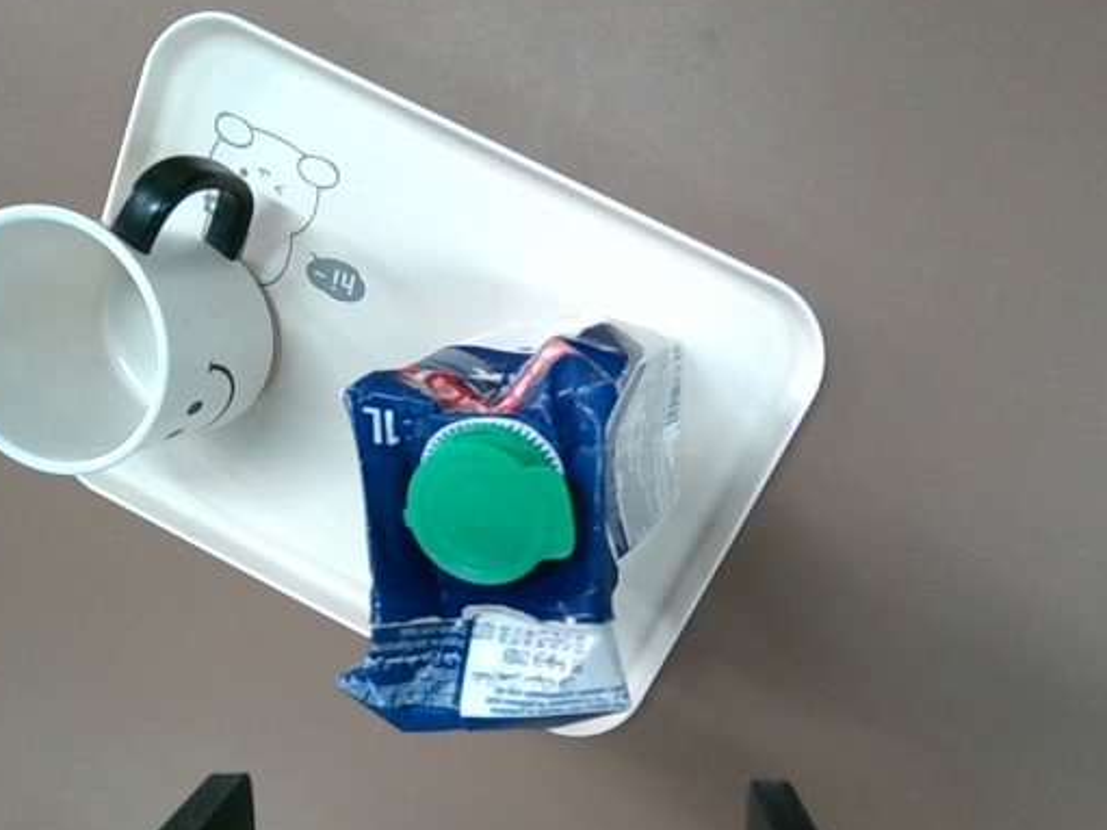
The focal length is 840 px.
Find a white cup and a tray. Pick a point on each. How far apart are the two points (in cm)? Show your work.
White cup: at (94, 345), depth ~ 36.8 cm
Tray: at (408, 237), depth ~ 35.3 cm
Offset in the image plane ~ 14.9 cm
Depth offset = 36.8 - 35.3 = 1.5 cm
Total distance = sqrt(offset in the image plane**2 + depth offset**2) = sqrt(14.9**2 + 1.5**2) = 15.0 cm
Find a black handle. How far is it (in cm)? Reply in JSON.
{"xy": [180, 176], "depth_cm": 29.6}
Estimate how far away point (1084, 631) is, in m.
0.344
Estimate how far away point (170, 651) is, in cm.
42.3
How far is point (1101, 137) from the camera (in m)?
0.303
